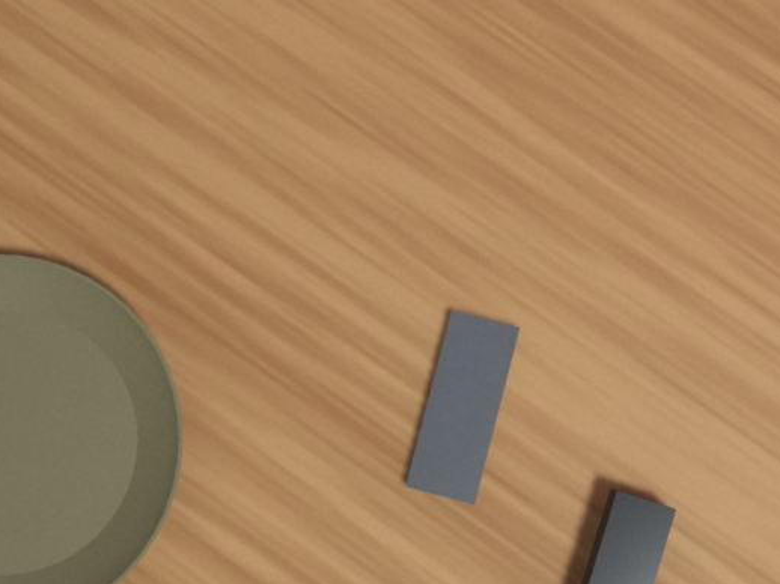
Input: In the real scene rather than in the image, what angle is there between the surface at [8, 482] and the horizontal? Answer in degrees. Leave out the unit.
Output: 0
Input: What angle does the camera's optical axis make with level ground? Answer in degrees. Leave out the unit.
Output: 81
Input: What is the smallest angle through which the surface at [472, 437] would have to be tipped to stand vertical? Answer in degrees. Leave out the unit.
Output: 90
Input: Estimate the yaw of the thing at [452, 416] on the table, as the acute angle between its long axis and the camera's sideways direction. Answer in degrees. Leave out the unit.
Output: 75
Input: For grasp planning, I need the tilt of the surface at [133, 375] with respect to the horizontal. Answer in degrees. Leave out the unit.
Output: 26
